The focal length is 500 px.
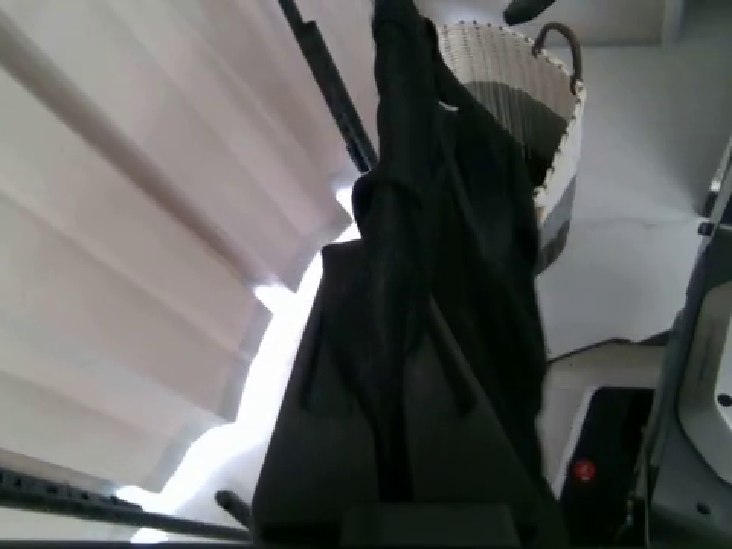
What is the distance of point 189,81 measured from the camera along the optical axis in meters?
0.982

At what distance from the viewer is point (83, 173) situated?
0.863m

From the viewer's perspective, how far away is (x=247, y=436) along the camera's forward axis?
1187mm

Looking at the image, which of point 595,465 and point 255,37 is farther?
point 255,37

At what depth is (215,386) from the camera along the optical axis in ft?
3.999

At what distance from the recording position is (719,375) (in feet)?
1.021

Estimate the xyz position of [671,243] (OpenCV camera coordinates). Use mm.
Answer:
(653, -67, 1119)

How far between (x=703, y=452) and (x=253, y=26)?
1.101m

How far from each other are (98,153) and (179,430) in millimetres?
681

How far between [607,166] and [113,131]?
1.128m

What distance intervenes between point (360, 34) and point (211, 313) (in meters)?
0.857

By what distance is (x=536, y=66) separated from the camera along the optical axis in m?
0.960

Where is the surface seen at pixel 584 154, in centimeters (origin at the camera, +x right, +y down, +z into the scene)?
(55.0, -30.3, 130.6)

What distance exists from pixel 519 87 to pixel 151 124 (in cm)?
75.7

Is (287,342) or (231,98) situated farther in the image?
(287,342)

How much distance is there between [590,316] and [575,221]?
252 mm

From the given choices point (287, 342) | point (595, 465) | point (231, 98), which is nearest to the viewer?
point (595, 465)

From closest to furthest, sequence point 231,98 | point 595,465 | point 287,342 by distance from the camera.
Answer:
point 595,465 < point 231,98 < point 287,342

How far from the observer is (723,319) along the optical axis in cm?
33.0

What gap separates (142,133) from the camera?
0.937 m

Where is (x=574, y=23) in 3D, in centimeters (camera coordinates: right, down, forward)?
(59.4, -72.2, 147.6)

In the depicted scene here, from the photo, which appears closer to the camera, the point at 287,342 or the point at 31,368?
the point at 31,368

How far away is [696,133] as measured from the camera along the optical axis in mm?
1238
